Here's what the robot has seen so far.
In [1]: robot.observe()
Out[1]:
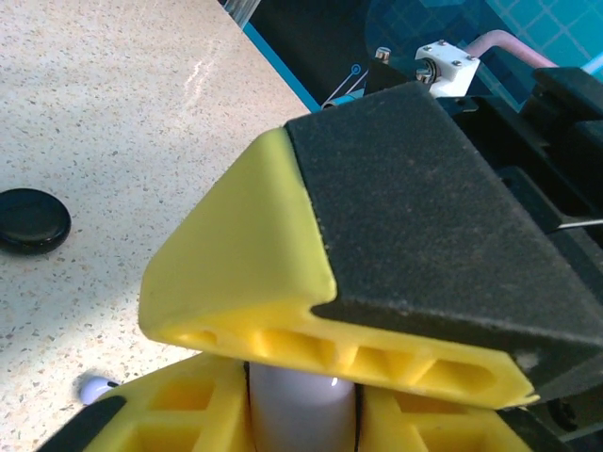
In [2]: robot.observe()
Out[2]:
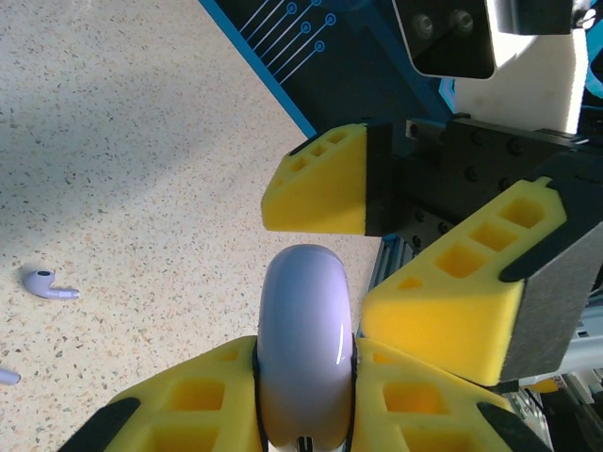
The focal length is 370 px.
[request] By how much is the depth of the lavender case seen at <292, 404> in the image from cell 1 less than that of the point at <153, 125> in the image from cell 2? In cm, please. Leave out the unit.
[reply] 30.9
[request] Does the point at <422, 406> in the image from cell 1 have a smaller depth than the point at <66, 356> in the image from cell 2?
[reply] Yes
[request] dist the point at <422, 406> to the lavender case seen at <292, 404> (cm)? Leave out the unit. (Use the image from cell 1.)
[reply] 2.2
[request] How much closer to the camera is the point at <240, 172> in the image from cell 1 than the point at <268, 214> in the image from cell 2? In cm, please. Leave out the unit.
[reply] 10.2
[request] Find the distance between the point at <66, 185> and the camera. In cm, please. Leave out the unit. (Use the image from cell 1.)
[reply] 29.0
